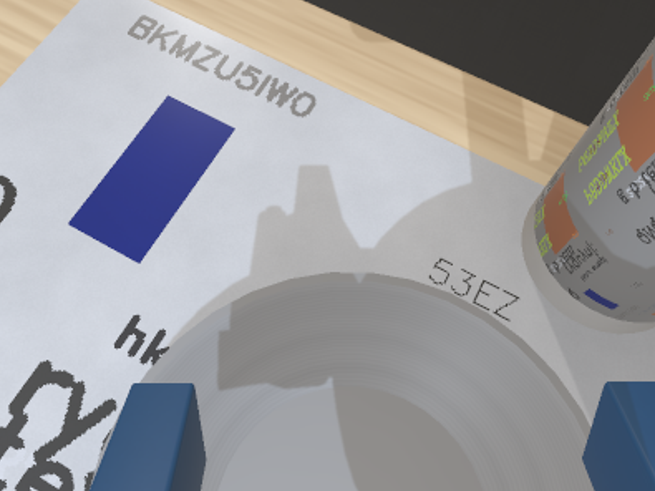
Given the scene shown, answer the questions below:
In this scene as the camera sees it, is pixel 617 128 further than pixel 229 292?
No

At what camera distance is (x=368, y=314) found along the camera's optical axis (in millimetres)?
218

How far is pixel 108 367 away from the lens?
0.738 ft

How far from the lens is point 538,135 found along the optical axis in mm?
268

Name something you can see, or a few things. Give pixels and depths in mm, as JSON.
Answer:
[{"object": "plate", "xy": [378, 422], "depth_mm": 217}]

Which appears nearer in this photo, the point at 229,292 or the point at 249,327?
the point at 249,327

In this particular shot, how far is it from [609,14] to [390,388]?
1.313 meters

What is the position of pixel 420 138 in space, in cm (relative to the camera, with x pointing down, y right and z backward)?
(-4.3, 3.7, -26.3)

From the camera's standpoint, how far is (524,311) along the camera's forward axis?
23.8 cm

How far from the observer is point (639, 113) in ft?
0.525

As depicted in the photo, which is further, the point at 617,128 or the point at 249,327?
the point at 249,327

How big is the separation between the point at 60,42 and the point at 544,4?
48.61 inches

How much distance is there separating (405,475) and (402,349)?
3.9 cm

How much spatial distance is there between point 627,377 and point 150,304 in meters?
0.168

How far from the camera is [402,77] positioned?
277mm

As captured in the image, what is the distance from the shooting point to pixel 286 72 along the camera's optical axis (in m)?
0.273

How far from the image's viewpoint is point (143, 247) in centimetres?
24.2

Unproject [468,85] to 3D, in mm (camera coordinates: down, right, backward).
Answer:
(-67, 59, -276)
